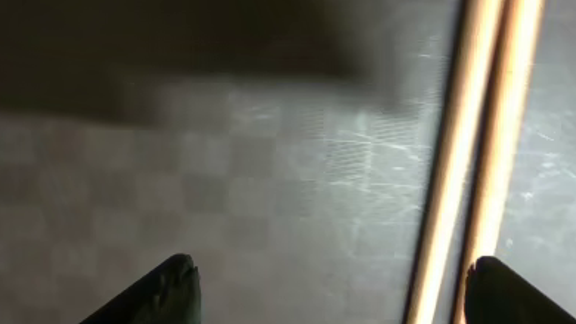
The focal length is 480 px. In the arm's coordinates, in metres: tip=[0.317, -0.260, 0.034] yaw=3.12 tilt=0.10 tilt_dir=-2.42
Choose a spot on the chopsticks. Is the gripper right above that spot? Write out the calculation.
Chopsticks: at (499, 68)
Spot straight below the gripper: (313, 186)
Gap right in the picture ≈ 0.047 m
Gap up in the picture ≈ 0.032 m
Picture right, in the arm's axes = (cos(yaw), sin(yaw)) = (cos(3.12), sin(3.12)) = (-1.000, 0.022)
Picture up, in the arm's axes = (-sin(yaw), cos(yaw)) = (-0.022, -1.000)
Move = gap right × picture right + gap up × picture up = 0.047 × (-1.000, 0.022) + 0.032 × (-0.022, -1.000) = (-0.048, -0.031) m
Target = tip + move = (0.317, -0.260) + (-0.048, -0.031) = (0.269, -0.291) m
Distance to move = √((-0.048)² + (-0.031)²) = 0.057 m
Lined up (within 0.02 m)? 0.057 ≥ 0.02, so no
